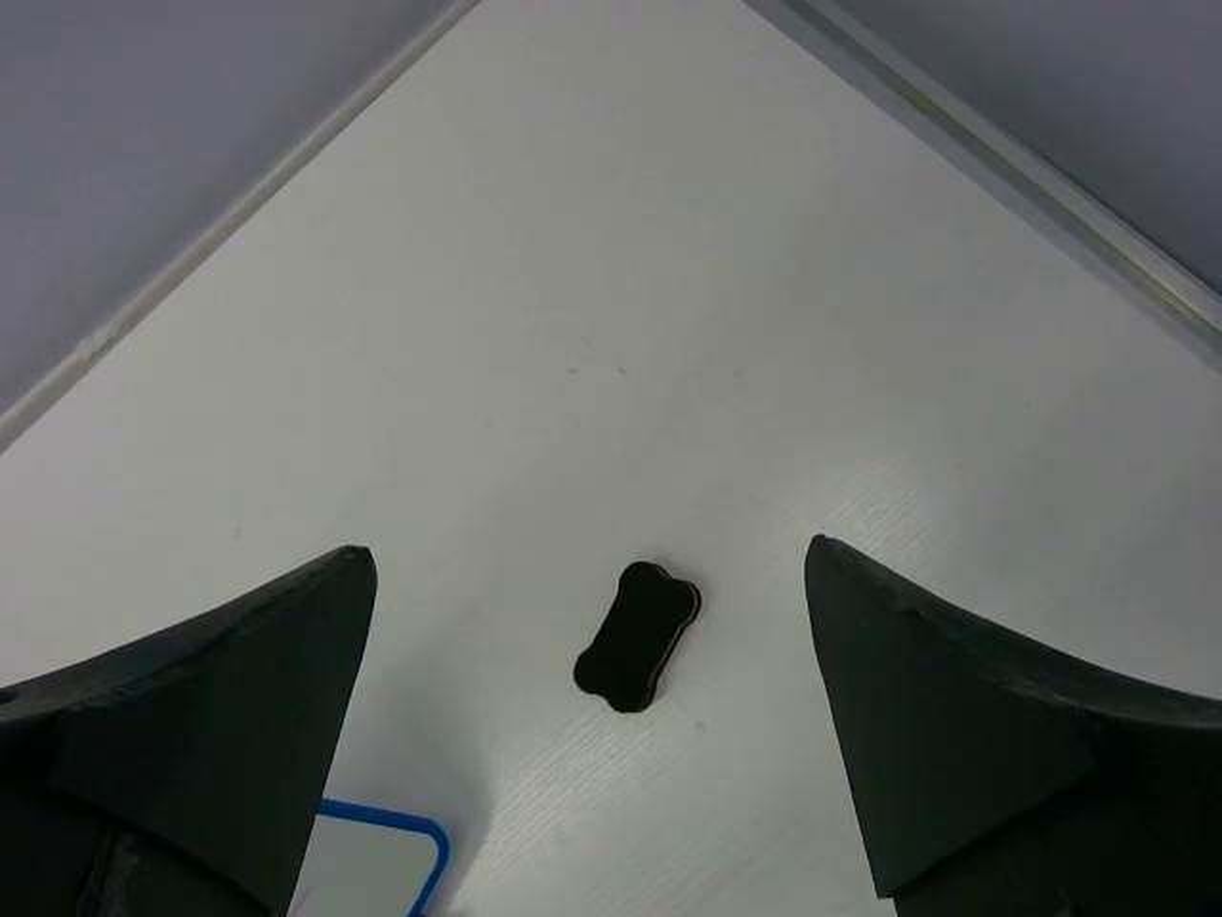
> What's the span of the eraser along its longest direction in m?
0.068
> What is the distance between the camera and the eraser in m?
0.367
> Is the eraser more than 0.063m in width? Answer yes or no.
No.
